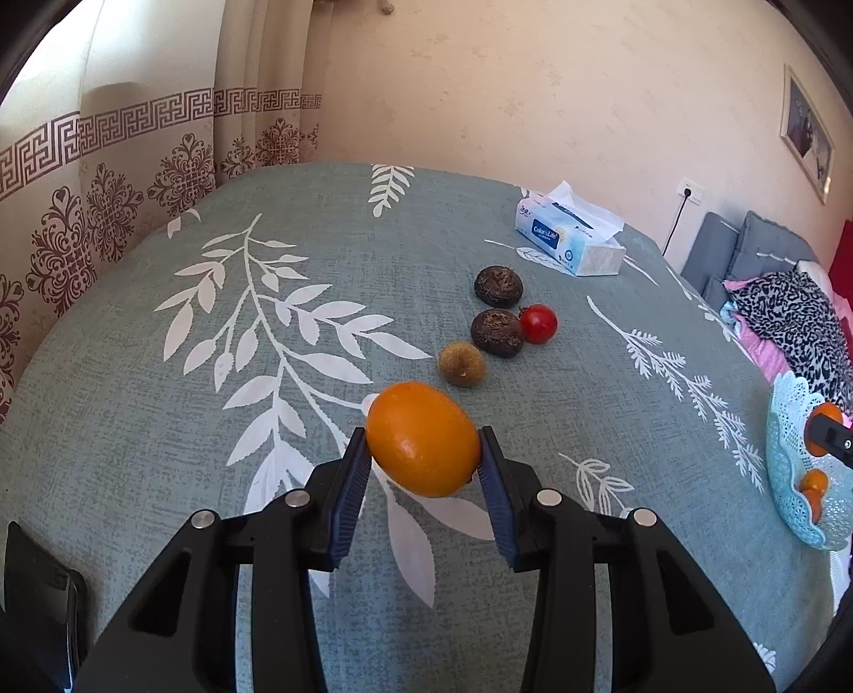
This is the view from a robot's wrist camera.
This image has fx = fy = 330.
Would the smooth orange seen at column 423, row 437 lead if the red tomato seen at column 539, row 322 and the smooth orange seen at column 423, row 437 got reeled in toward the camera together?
Yes

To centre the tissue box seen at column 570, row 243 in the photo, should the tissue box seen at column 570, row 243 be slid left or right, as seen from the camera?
Left

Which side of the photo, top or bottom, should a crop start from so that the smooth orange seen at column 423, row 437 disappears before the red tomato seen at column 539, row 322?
Bottom

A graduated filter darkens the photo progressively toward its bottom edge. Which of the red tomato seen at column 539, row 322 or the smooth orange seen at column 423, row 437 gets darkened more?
The smooth orange

